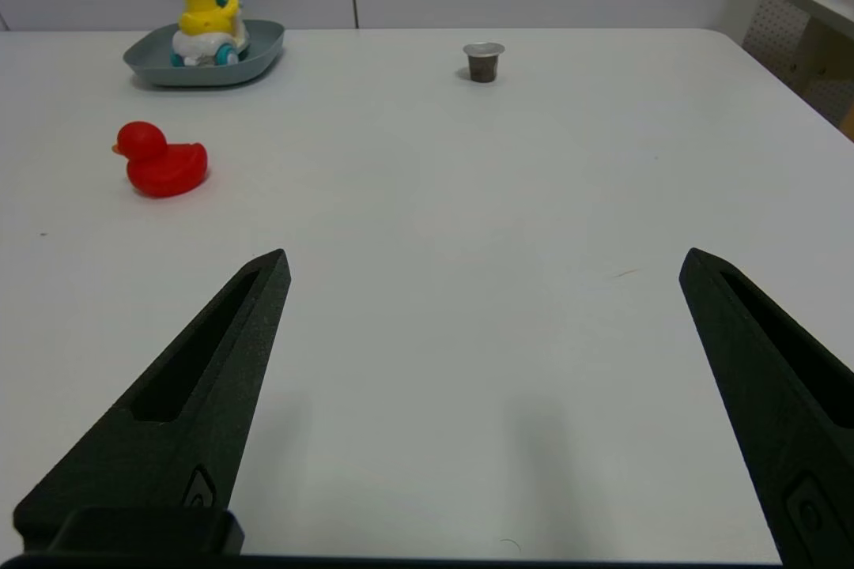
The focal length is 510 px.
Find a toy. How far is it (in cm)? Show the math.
Position in the image: (166, 168)
Edge pixels: (145, 195), (166, 143)
Span in pixels = √((166 - 145)² + (195 - 143)²) = 56 px
True span ≈ 3.6 cm
Distance = focal length · true span / span in pixels = 510 · 3.6 / 56 = 32.8 cm
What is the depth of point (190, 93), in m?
0.453
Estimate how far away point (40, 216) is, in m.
0.319
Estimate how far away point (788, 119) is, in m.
0.401
